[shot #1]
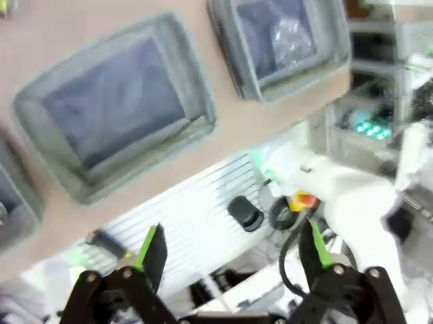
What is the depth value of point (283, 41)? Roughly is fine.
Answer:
48 cm.
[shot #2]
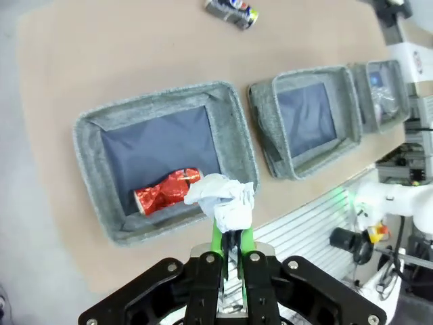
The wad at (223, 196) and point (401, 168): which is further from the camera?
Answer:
Point (401, 168).
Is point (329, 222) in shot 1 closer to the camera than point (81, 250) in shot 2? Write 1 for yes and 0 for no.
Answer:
0
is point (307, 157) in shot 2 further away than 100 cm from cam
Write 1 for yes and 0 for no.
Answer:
0
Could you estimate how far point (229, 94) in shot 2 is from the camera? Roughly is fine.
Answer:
43 cm.
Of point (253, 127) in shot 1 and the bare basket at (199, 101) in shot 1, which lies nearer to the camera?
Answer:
The bare basket at (199, 101) in shot 1.
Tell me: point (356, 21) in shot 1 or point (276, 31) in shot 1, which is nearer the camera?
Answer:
Point (276, 31) in shot 1.
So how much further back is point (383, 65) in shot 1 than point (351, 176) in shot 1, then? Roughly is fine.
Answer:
65 cm.
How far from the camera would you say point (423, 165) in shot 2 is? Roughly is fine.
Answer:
146 cm.
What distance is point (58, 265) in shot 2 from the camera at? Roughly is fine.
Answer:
111 cm.
